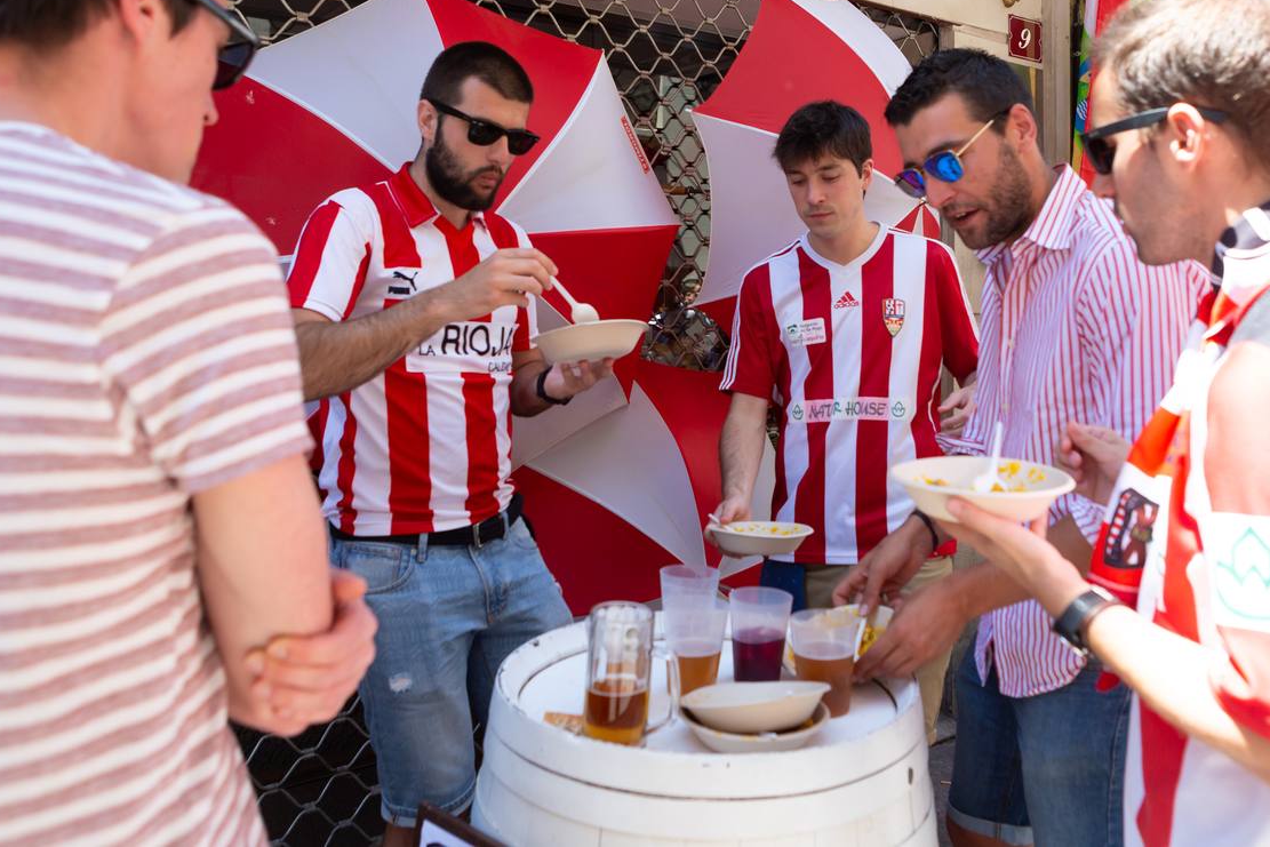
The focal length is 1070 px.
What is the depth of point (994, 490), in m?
1.562
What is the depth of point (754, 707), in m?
1.604
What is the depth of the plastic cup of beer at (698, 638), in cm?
184.7
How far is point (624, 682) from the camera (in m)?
1.639
